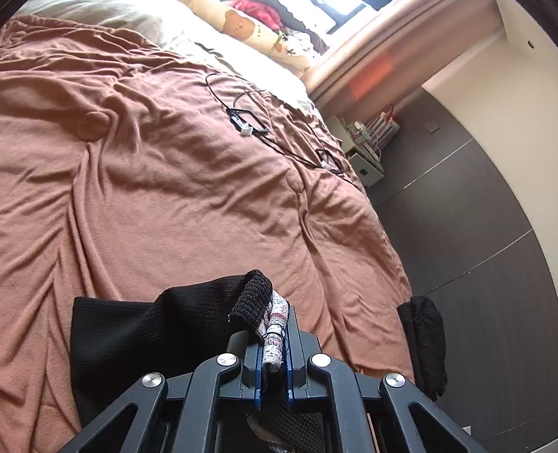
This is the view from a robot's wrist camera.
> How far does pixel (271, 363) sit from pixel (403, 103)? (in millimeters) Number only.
2082
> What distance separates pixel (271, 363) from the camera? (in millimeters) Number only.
77
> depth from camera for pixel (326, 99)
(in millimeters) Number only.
1412
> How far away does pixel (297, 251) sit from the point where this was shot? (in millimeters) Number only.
406
